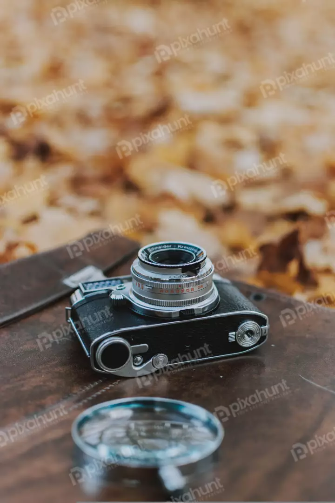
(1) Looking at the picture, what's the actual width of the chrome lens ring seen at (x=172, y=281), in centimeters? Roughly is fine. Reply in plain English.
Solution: The real-world width of the chrome lens ring seen at (x=172, y=281) is close to 5 cm.
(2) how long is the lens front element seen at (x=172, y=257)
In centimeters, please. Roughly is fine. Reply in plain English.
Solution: The longest visible dimension of the lens front element seen at (x=172, y=257) is 3 cm.
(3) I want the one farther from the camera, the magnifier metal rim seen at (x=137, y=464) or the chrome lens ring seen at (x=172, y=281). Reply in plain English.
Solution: In this photo, of the magnifier metal rim seen at (x=137, y=464) and the chrome lens ring seen at (x=172, y=281), the more distant one is the chrome lens ring.
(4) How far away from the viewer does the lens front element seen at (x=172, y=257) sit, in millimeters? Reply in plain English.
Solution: In this image, the depth of the lens front element seen at (x=172, y=257) is roughly 571 mm.
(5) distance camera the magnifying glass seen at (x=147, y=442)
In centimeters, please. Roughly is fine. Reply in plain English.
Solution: Measured from the camera, the magnifying glass seen at (x=147, y=442) is 47 cm away.
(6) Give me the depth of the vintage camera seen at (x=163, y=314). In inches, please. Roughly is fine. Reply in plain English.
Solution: The distance between the lens and the vintage camera seen at (x=163, y=314) is 21 in.
